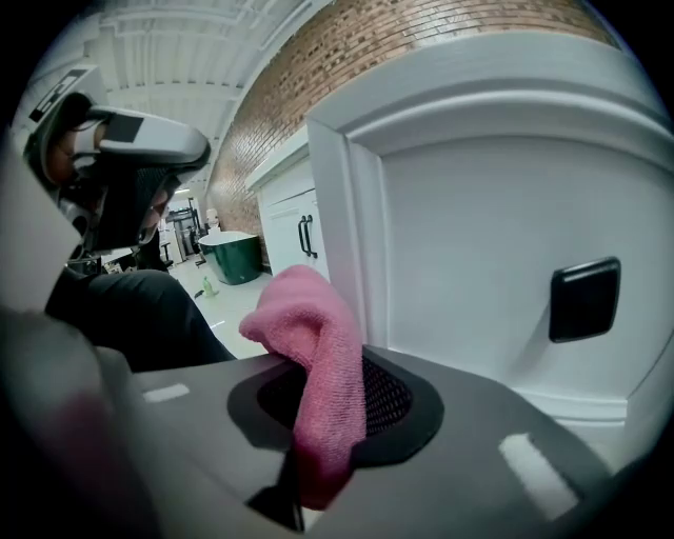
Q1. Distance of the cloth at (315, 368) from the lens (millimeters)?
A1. 76

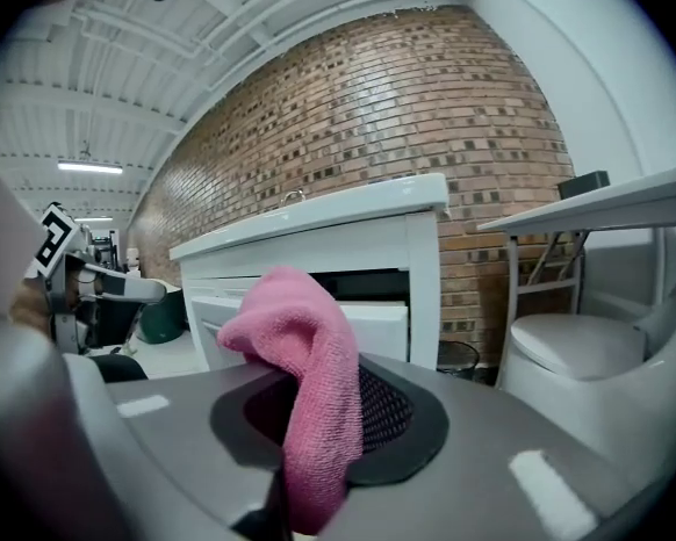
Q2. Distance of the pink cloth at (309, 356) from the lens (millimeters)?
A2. 77

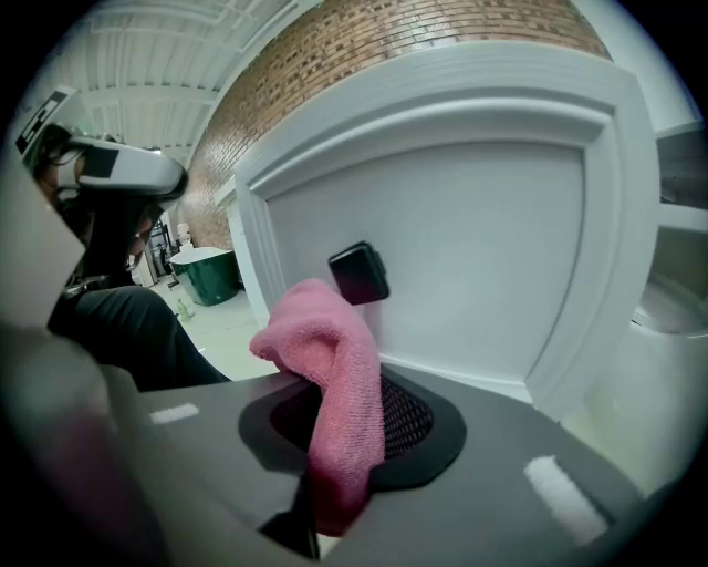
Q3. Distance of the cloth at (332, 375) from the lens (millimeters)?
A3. 74

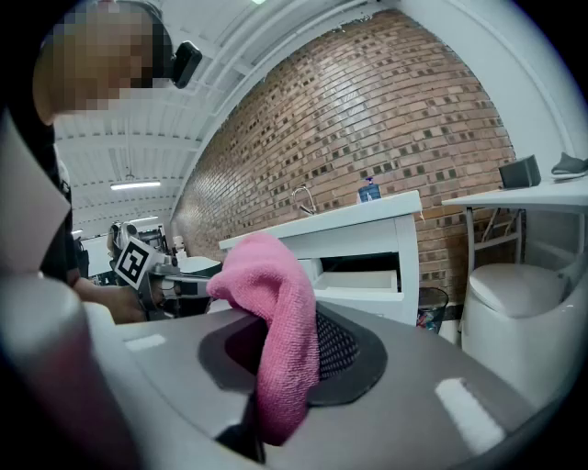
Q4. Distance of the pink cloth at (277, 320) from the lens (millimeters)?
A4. 78

